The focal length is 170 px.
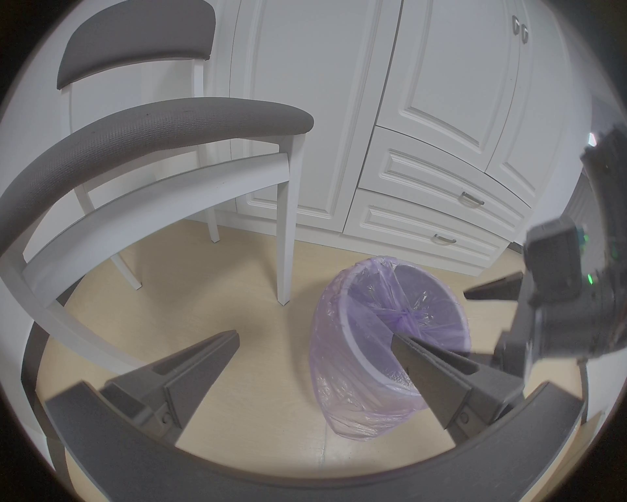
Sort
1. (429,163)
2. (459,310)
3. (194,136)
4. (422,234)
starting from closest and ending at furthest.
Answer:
(194,136) → (459,310) → (429,163) → (422,234)

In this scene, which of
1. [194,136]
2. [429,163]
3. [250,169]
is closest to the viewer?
[194,136]

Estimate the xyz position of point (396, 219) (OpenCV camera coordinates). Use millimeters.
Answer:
(284, -112, 540)

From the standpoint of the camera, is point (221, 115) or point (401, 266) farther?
point (401, 266)

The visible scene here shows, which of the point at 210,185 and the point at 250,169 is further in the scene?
the point at 250,169

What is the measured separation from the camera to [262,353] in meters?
0.360

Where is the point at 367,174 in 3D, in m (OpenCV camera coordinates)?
(0.157, -0.225, 0.450)

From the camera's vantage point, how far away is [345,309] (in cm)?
21.9

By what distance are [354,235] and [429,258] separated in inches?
14.01

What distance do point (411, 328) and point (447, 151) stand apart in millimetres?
481

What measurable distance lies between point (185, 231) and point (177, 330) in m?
0.443

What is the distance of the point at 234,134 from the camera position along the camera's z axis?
0.370 ft

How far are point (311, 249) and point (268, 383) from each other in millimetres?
466

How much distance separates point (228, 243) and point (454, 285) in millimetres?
969

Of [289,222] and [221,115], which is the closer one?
[221,115]

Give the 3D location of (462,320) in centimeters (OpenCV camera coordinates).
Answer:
(25.3, 11.6, 21.7)

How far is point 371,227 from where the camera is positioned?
578mm

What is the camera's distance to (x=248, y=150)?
0.442 meters

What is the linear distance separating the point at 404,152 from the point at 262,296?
572 mm

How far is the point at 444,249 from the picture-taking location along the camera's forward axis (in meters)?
0.587

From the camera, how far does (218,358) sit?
73 mm

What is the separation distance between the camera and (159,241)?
553mm

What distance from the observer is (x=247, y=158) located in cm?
16.3
